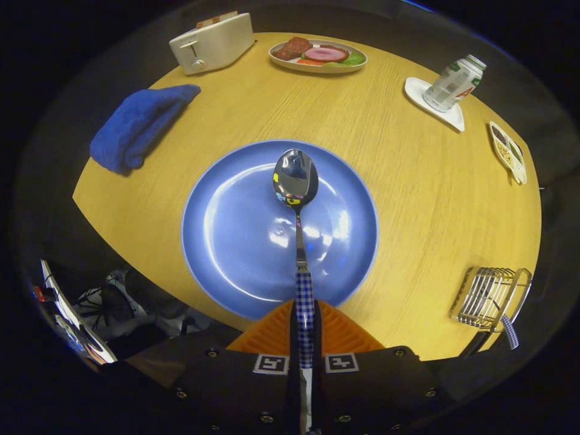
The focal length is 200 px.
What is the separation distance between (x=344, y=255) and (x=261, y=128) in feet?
0.703

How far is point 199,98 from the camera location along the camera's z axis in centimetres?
26.9

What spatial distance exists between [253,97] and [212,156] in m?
0.135

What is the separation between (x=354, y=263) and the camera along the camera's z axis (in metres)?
0.188

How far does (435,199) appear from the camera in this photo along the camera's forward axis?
20.4 centimetres

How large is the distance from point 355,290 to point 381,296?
0.053 metres

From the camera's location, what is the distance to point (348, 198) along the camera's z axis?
0.200 m

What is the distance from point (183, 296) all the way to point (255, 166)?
215 mm

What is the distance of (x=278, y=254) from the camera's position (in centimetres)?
20.4

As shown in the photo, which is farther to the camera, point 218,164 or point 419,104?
point 419,104

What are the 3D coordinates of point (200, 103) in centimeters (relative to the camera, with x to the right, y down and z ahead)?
(-17.0, -23.8, 26.5)

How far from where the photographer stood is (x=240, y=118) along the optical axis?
248 millimetres

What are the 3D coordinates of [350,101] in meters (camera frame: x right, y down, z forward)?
(0.087, -0.206, 0.238)

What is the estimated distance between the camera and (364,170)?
21.8 centimetres

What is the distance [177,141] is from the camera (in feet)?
0.831

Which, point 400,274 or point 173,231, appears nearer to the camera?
point 400,274

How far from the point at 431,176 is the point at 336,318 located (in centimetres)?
23.9

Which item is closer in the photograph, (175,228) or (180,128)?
(175,228)

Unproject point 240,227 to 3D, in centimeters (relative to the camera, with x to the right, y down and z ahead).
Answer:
(-5.5, 1.2, 20.9)

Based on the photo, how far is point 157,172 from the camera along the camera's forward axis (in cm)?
24.7

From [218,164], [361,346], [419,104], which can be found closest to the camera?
[361,346]

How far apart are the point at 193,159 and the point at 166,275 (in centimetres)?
18.9

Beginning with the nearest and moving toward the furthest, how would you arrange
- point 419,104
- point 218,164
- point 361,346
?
point 361,346, point 218,164, point 419,104
